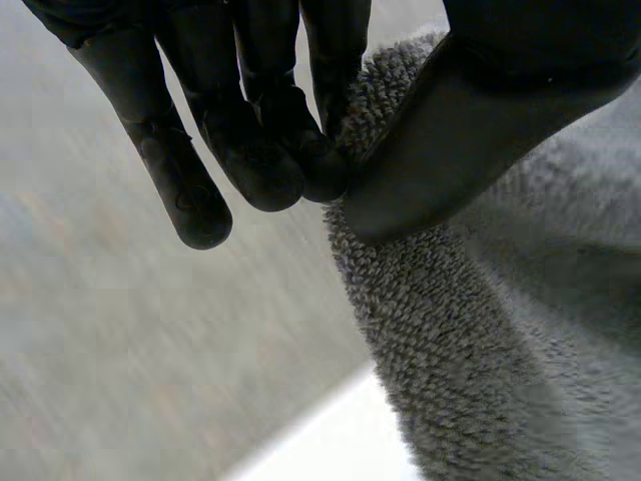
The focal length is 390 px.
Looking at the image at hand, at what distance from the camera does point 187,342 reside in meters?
0.577

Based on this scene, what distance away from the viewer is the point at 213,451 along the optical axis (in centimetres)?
58.1

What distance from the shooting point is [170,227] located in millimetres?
576

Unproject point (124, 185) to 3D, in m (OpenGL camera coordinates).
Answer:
(-0.282, 0.083, -0.560)

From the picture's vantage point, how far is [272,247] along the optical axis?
0.620 m

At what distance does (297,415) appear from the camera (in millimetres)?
619

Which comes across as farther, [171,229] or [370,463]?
[171,229]

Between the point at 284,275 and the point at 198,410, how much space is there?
0.237 metres

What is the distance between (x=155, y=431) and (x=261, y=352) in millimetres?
184

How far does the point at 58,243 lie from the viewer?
533 millimetres

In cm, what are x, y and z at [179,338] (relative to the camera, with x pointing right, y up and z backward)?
(-20.8, -13.8, -57.4)

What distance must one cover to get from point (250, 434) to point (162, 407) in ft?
0.451

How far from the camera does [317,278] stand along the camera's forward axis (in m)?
0.639

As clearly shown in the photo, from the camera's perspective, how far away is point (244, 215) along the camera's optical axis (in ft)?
1.995

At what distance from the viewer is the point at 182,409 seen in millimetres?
571

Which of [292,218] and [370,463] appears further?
[292,218]

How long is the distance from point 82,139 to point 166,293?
0.245 metres

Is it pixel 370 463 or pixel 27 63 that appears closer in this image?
pixel 370 463

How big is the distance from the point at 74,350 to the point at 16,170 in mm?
254

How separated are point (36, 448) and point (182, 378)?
0.198 meters

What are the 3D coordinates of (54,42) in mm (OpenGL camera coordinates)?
(-367, 277, -535)
